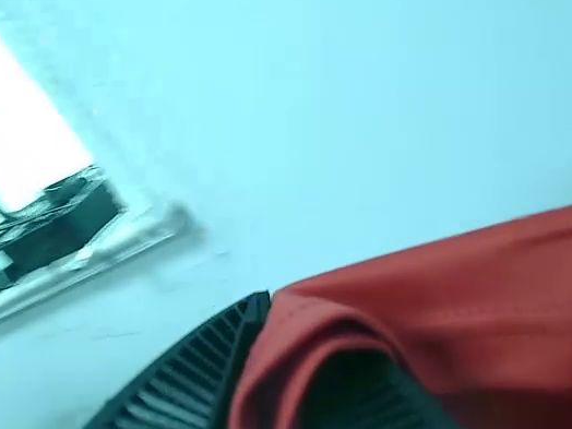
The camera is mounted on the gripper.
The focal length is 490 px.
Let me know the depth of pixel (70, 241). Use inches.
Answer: 27.5 inches
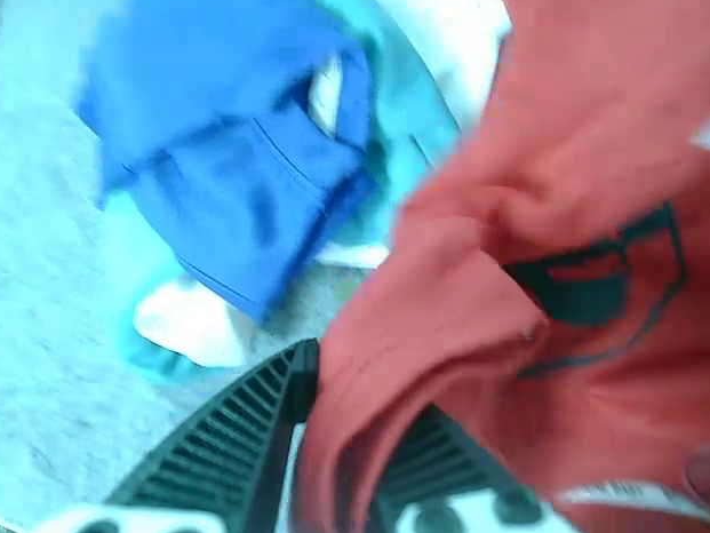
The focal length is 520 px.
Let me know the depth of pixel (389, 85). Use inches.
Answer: 8.6 inches
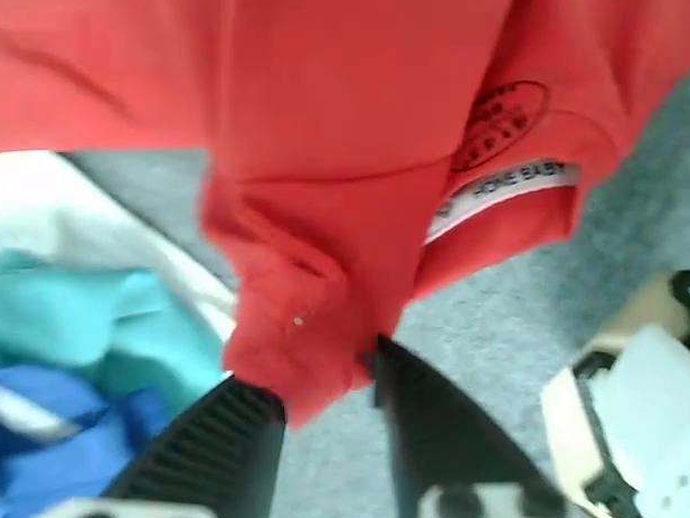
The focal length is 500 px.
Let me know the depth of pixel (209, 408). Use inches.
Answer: 3.9 inches
